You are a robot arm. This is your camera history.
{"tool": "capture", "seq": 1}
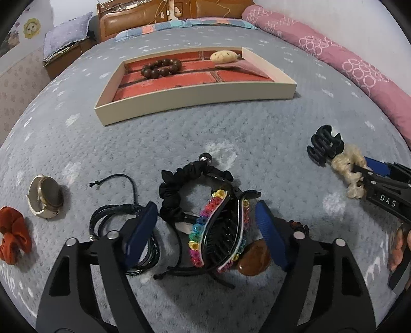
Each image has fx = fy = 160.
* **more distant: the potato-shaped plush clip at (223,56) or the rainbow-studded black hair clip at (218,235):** The potato-shaped plush clip
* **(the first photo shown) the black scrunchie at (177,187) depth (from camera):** 13.2 cm
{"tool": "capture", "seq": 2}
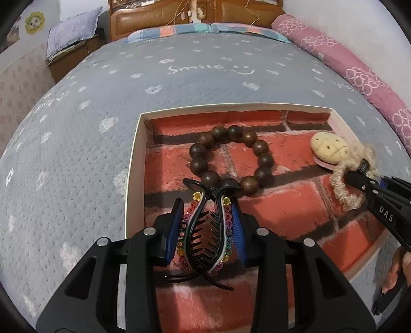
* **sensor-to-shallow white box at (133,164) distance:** 14.1 cm
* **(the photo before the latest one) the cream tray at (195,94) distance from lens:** 20.4 cm
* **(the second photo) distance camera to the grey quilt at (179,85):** 29.7 cm
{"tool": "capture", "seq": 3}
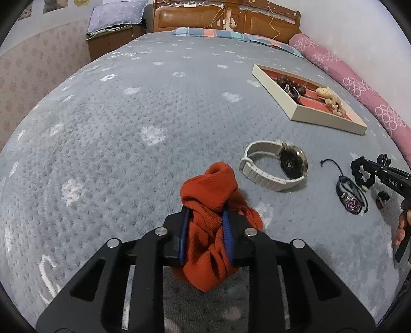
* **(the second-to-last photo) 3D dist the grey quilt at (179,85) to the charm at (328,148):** 29.0 cm
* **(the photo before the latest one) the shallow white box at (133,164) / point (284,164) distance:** 16.8 cm
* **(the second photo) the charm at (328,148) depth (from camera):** 15.2 cm
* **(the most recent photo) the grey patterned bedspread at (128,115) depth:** 21.7 cm
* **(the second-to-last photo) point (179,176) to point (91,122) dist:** 21.9 cm
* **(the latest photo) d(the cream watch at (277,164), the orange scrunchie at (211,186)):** 12.5 cm
